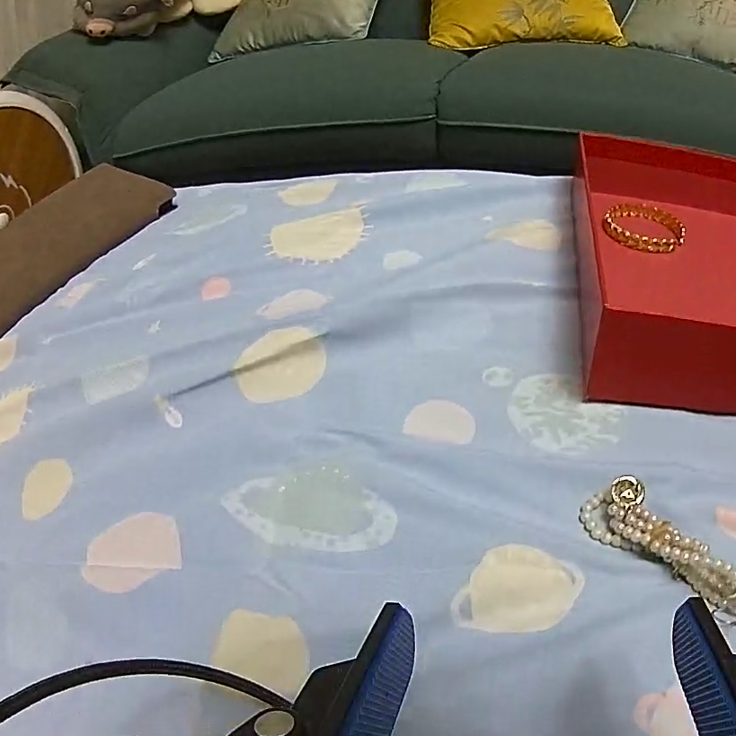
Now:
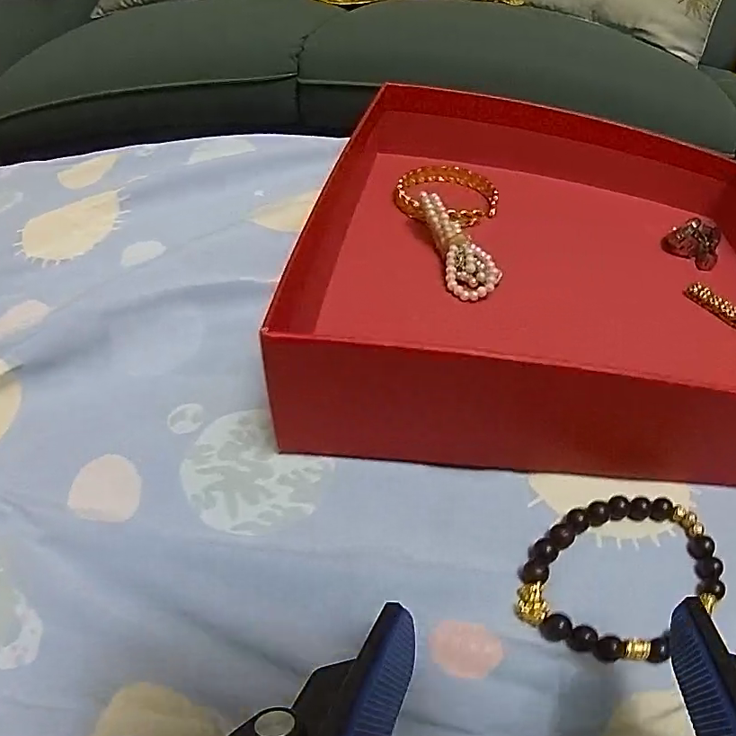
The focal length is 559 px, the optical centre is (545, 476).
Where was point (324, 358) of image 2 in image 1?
[644, 326]
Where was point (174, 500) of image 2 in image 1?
[507, 429]
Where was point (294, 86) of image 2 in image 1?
[434, 127]
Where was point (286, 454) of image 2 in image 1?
[590, 402]
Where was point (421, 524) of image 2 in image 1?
[694, 447]
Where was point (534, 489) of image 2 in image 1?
out of view
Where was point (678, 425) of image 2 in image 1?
out of view
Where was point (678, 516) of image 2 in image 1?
out of view
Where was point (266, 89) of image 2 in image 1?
[409, 130]
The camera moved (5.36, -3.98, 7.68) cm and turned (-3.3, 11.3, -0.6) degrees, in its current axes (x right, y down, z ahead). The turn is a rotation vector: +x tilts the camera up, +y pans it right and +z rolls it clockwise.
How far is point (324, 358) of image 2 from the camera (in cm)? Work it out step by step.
In image 1: (644, 326)
Lens distortion: too large to triangulate
Depth by eye: about 13.1 cm
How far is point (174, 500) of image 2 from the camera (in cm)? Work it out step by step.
In image 1: (507, 429)
Lens distortion: too large to triangulate
Depth by eye: about 14.3 cm
